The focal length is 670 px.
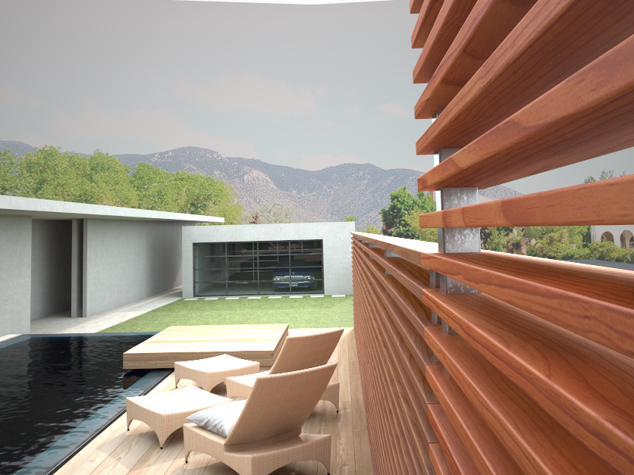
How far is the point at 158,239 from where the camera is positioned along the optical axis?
93.6 feet

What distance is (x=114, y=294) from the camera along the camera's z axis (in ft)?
75.8

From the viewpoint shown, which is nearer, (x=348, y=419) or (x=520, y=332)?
(x=520, y=332)

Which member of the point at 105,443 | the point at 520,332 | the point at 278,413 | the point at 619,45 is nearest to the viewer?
the point at 619,45

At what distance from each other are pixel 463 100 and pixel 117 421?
21.2ft

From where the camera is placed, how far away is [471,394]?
3.33 feet

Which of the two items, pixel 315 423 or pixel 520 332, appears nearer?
pixel 520 332

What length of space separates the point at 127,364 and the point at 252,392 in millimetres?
4885

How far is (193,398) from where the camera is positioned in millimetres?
6443

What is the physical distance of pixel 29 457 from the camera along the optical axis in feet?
18.9

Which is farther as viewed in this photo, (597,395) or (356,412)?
(356,412)

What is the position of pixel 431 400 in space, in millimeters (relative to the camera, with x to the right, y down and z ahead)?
(264, 373, 1606)

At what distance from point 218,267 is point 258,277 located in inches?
64.6

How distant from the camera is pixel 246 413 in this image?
481 cm

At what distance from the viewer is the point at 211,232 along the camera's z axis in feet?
86.8

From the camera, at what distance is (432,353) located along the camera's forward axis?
5.63 ft

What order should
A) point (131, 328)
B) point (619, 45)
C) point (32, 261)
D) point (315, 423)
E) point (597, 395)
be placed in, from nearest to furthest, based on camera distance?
point (619, 45) < point (597, 395) < point (315, 423) < point (131, 328) < point (32, 261)

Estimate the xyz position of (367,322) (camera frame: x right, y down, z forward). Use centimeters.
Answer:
(40, 67, 546)

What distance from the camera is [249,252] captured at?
26551 mm

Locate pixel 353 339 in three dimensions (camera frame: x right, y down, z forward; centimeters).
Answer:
(59, 165, 1120)

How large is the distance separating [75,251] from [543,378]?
840 inches

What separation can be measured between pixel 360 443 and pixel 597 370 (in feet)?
17.9

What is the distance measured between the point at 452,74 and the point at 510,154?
35cm
